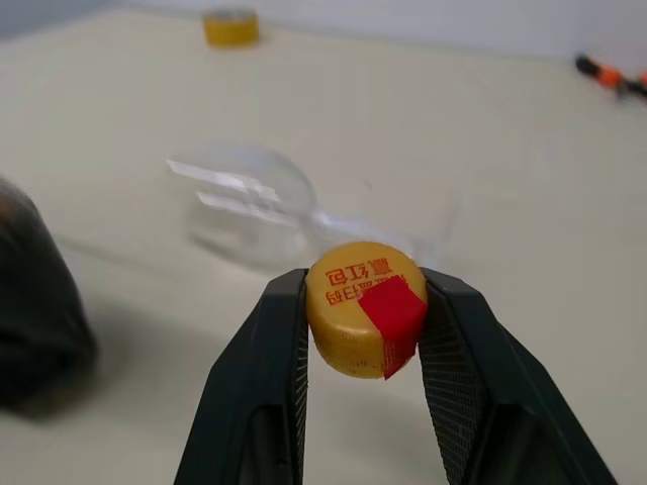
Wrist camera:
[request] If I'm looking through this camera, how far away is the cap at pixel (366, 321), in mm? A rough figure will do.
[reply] Depth: 78 mm.
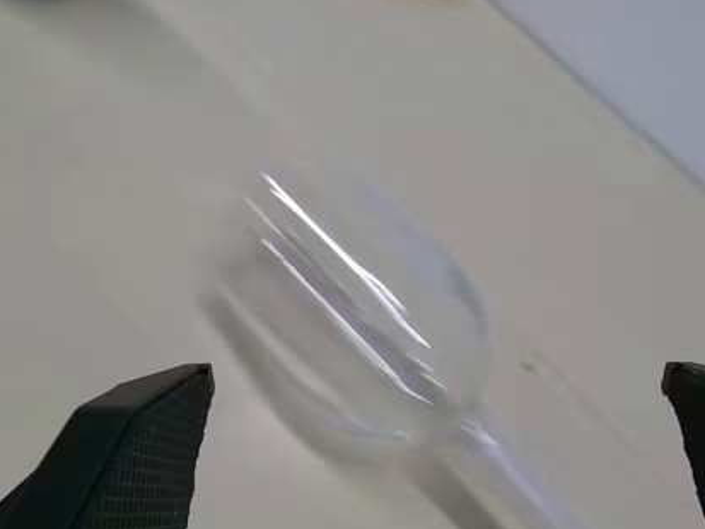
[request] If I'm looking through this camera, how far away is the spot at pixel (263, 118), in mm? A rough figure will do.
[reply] Depth: 340 mm.
